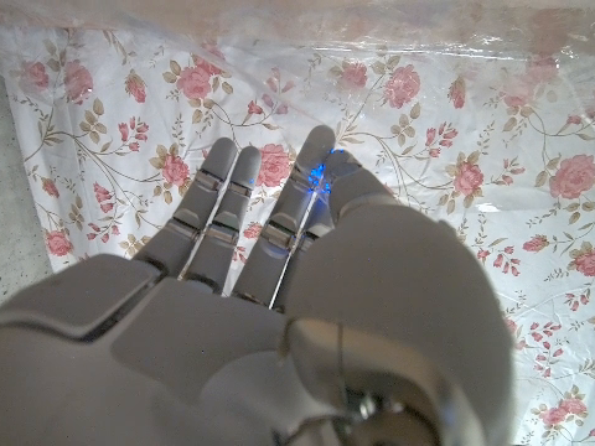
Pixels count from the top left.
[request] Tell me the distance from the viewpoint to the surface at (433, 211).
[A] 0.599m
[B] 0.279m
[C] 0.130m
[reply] [A]
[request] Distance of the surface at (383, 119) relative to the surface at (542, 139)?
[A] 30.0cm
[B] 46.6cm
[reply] [A]
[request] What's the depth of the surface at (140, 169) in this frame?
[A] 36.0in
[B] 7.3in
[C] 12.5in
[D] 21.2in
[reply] [D]
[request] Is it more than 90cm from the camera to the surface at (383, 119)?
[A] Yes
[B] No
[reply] [B]
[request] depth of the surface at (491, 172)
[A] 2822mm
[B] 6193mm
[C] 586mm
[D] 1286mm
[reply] [C]
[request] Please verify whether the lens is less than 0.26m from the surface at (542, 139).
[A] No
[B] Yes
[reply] [A]
